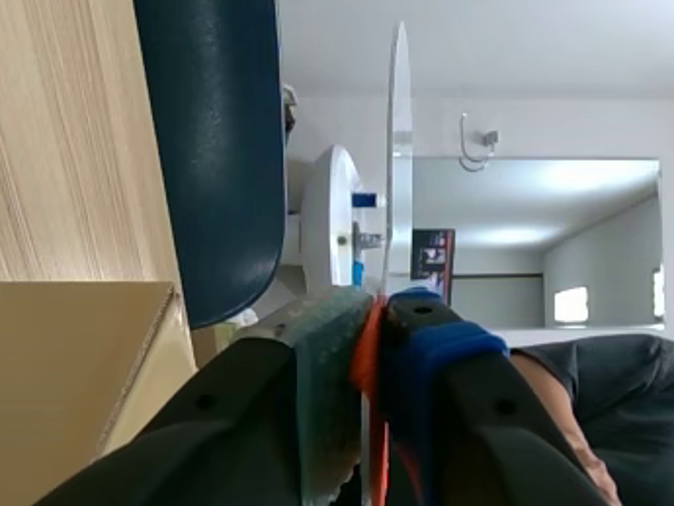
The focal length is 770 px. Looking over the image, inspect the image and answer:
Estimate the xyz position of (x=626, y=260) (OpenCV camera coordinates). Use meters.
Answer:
(1.077, 0.026, 2.741)

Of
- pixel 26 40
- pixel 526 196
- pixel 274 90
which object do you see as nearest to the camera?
pixel 26 40

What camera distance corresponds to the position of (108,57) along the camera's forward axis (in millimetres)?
464

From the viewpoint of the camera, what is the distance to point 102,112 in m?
0.452

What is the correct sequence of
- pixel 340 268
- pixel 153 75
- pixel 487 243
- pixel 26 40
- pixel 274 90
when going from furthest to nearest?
pixel 487 243 > pixel 340 268 > pixel 274 90 > pixel 153 75 > pixel 26 40

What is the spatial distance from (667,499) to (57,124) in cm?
90.8

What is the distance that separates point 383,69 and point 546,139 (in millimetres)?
609

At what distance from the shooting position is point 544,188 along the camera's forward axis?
2764mm

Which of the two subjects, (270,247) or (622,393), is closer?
(270,247)

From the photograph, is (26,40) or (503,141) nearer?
(26,40)

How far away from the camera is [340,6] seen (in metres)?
2.111

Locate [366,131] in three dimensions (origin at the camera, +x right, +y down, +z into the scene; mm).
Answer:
(107, -417, 2685)

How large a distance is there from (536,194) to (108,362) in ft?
8.973

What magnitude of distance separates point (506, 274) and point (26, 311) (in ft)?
10.151

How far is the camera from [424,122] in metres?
2.664

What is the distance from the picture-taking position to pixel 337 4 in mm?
2101

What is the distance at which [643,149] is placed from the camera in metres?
2.545

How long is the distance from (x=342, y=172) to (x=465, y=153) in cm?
46.0

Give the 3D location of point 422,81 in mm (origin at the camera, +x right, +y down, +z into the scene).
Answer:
(289, -570, 2558)

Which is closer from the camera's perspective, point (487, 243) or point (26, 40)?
point (26, 40)

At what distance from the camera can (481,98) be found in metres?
2.640

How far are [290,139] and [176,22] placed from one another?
2169 millimetres

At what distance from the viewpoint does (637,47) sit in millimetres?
2196
